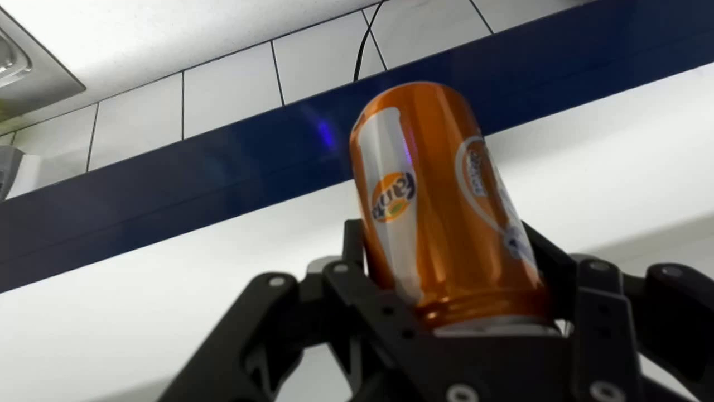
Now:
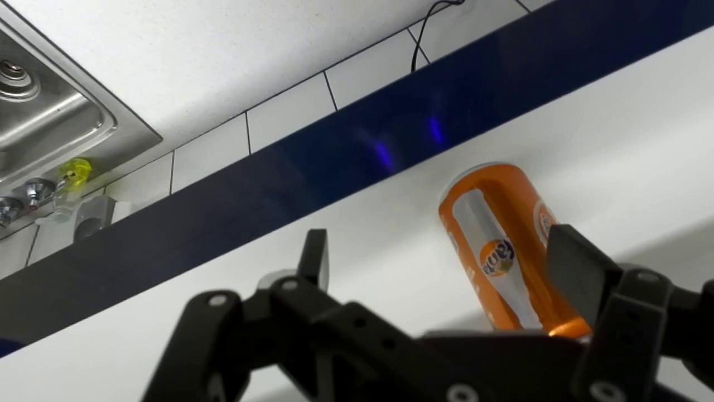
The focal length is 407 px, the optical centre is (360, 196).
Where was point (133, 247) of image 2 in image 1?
[15, 235]
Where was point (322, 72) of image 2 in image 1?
[269, 42]
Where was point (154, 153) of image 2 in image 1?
[75, 103]
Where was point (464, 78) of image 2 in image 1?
hidden
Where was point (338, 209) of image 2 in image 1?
[237, 225]
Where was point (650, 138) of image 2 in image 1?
[541, 183]
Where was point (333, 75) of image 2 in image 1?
[280, 48]
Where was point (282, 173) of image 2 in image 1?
[186, 178]
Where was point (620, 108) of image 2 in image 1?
[514, 158]
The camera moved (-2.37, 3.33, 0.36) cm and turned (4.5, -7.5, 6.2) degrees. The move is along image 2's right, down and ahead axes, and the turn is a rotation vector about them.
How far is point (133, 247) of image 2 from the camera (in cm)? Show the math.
In image 1: (15, 235)
Lens distortion: small
With the camera's turn undone = (15, 235) rotated by (-4.5, 7.5, -6.2) degrees = (101, 294)
Shift in y = 294 - 247 = 47 px
Pixels from centre = 294 - 196 = 98 px
Depth = (focal length × move down - pixels from centre × move ahead) / shift = (407 × 3.33 - 98 × 0.36) / 47 = (1355.31 - 35.28) / 47 = 1320.03 / 47 = 28.1 cm
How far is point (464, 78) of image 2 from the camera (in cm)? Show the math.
In image 1: hidden, so can't triangulate
Depth ≈ 24.5 cm
